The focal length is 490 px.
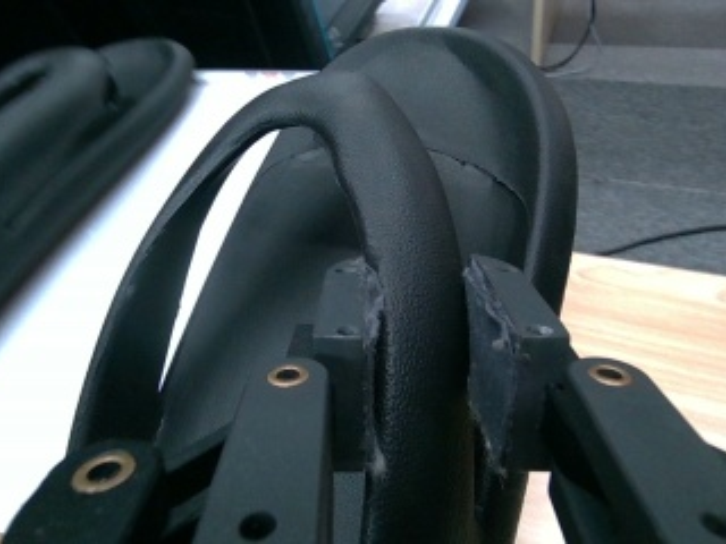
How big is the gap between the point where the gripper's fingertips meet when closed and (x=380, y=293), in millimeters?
20

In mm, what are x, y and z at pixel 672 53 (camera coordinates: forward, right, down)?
(1386, 899, -635)

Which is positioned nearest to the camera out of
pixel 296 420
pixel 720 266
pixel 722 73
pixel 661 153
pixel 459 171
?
pixel 296 420

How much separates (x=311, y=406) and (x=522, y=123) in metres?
0.142

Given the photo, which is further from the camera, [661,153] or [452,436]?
[661,153]

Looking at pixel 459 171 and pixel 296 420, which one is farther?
pixel 459 171

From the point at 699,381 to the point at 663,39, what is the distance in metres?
1.518

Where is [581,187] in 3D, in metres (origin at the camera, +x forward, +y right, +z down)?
(1.205, 0.546, -0.212)

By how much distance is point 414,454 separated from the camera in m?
0.087

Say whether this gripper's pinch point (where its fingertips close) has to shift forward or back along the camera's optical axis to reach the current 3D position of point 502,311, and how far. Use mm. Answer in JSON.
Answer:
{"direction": "back", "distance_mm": 30}

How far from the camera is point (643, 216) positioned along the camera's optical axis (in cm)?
111.9

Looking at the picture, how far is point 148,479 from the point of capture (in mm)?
58

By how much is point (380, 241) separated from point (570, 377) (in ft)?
0.144

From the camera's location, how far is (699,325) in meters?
0.325

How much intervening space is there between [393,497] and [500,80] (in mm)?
154

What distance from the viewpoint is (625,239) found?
43.25 inches

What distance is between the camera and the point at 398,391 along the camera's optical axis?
0.089m

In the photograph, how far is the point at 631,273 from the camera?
35.9cm

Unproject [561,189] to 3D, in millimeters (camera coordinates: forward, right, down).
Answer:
(150, 62, -26)

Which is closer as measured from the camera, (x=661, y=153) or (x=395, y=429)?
(x=395, y=429)

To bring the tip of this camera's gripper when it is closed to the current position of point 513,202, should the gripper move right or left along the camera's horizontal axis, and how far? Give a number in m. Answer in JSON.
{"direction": "right", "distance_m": 0.039}

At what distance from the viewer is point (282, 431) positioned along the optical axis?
2.39 inches

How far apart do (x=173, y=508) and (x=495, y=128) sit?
160 millimetres

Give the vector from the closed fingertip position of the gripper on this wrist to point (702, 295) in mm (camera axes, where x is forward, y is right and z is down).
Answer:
(224, 226, 10)

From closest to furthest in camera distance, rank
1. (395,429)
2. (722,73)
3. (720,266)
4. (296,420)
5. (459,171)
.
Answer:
1. (296,420)
2. (395,429)
3. (459,171)
4. (720,266)
5. (722,73)

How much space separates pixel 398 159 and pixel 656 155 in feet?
4.394

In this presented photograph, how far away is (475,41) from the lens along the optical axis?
19.0 cm
